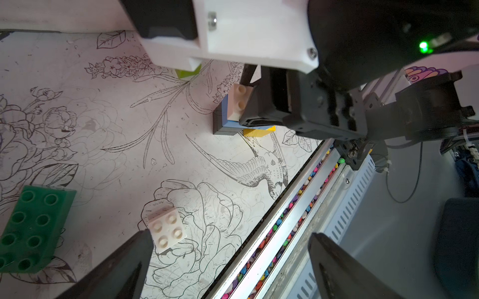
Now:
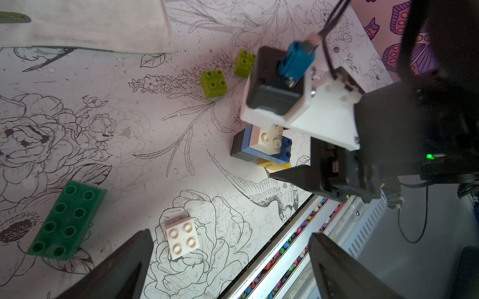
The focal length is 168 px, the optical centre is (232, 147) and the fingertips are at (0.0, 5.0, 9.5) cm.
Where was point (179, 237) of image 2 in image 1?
[163, 229]
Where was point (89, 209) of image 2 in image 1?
[55, 214]
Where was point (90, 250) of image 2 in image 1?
[66, 256]
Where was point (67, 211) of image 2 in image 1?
[27, 220]
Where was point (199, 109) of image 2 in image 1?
[173, 91]
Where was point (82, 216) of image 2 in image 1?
[48, 223]
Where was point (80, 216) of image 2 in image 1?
[45, 223]
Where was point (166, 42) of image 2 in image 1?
[124, 17]
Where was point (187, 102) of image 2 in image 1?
[157, 85]
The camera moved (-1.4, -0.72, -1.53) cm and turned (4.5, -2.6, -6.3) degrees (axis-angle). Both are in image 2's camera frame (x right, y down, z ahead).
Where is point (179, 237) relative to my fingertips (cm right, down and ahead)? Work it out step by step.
In image 1: (163, 229)
Lens distortion: small
With the camera's turn undone = (163, 229) rotated by (-4.5, 2.6, 6.3) degrees = (160, 236)
Parallax in x = 160 − 179 = -19 px
Pixels from centre = 160 − 232 = -72 px
Depth = (focal length × move right − pixels from centre × move ahead) ÷ parallax = (168 × (-1.4) − (-72) × (-1.53)) ÷ (-19) = (-235.2 − 110.16) ÷ (-19) = -345.36 ÷ (-19) = 18.2 cm
Right of the camera ≈ -5.7 cm
Down from the camera ≈ 9.1 cm
Offset = (right, down, depth) − fingertips = (-5.7, 9.1, 18.2) − (0.0, 5.0, 9.5) = (-5.7, 4.1, 8.7) cm
Between the fingers? no
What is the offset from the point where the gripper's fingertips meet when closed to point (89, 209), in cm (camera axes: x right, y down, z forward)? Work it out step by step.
In image 1: (55, 214)
Lens distortion: small
With the camera's turn undone = (55, 214) rotated by (-4.5, 2.6, 6.3) degrees = (59, 207)
Parallax in x = 59 − 89 = -30 px
Pixels from centre = 59 − 232 = -173 px
Depth = (focal length × move right − pixels from centre × move ahead) ÷ parallax = (168 × (-1.4) − (-173) × (-1.53)) ÷ (-30) = (-235.2 − 264.69) ÷ (-30) = -499.89 ÷ (-30) = 16.7 cm
Right of the camera ≈ -14.1 cm
Down from the camera ≈ 5.8 cm
Offset = (right, down, depth) − fingertips = (-14.1, 5.8, 16.7) − (0.0, 5.0, 9.5) = (-14.1, 0.8, 7.2) cm
Between the fingers? no
